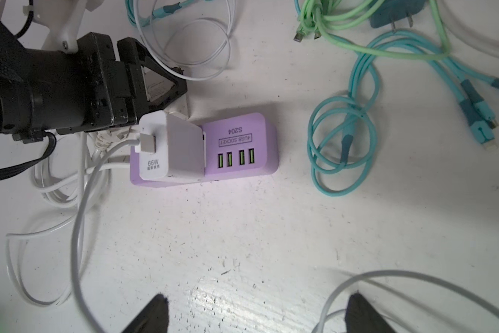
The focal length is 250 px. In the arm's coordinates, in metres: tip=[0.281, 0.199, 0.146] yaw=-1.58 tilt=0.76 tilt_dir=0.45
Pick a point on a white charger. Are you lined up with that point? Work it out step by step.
White charger: at (174, 163)
Where the gripper would land if it went straight down: (316, 254)
Error right in the image ≈ -0.096 m
Error up in the image ≈ 0.069 m
Image right, in the arm's axes = (cos(yaw), sin(yaw)) = (cos(-1.58), sin(-1.58)) = (-0.009, -1.000)
Image up, in the arm's axes = (-sin(yaw), cos(yaw)) = (1.000, -0.009)
Move = error right × image right + error up × image up = -0.096 × (-0.009, -1.000) + 0.069 × (1.000, -0.009) = (0.070, 0.095) m
New position = tip + move = (0.281, 0.199) + (0.070, 0.095) = (0.351, 0.294) m
Distance to move = √(0.070² + 0.095²) = 0.118 m
Lined up (within 0.02 m)? 0.118 ≥ 0.02, so no
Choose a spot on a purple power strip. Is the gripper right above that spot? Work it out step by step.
Purple power strip: at (241, 138)
Where the gripper would land if it went straight down: (316, 254)
Error right in the image ≈ -0.057 m
Error up in the image ≈ 0.094 m
Image right, in the arm's axes = (cos(yaw), sin(yaw)) = (cos(-1.58), sin(-1.58)) = (-0.009, -1.000)
Image up, in the arm's axes = (-sin(yaw), cos(yaw)) = (1.000, -0.009)
Move = error right × image right + error up × image up = -0.057 × (-0.009, -1.000) + 0.094 × (1.000, -0.009) = (0.095, 0.056) m
New position = tip + move = (0.281, 0.199) + (0.095, 0.056) = (0.376, 0.255) m
Distance to move = √(0.095² + 0.056²) = 0.110 m
Lined up (within 0.02 m)? 0.110 ≥ 0.02, so no
